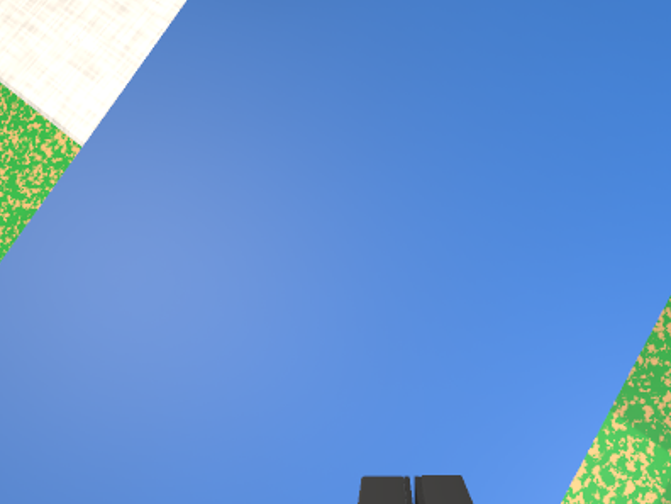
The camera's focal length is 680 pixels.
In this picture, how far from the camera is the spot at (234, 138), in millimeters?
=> 277 millimeters
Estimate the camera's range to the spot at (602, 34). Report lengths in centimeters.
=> 25.1 centimeters
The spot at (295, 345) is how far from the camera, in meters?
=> 0.249 meters
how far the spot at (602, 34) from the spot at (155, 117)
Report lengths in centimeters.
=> 18.2 centimeters
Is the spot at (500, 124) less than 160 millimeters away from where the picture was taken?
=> No
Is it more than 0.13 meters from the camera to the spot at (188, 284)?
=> Yes
